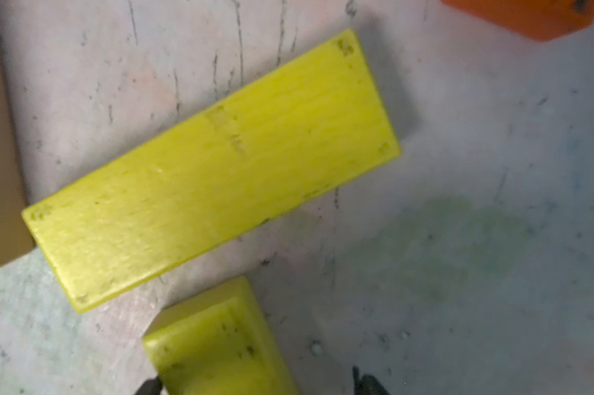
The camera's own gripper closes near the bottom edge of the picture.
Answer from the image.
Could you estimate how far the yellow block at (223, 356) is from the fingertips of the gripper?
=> 0.018 m
